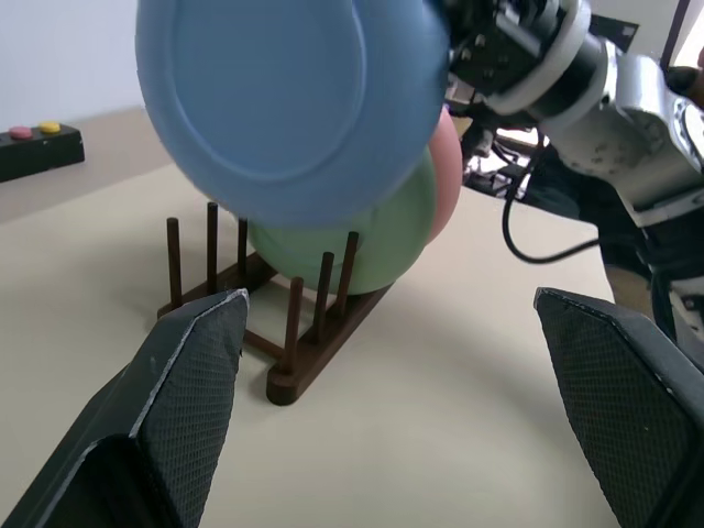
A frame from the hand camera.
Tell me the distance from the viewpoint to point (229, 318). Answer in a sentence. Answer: Point (229, 318) is at a depth of 89 mm.
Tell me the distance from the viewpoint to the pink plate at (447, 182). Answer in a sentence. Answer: The pink plate at (447, 182) is at a depth of 336 mm.
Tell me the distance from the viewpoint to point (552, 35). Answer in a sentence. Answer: Point (552, 35) is at a depth of 224 mm.
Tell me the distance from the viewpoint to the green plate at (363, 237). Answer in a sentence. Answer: The green plate at (363, 237) is at a depth of 332 mm.
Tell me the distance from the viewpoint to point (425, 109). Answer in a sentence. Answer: Point (425, 109) is at a depth of 221 mm.
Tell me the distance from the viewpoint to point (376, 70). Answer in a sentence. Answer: Point (376, 70) is at a depth of 205 mm.
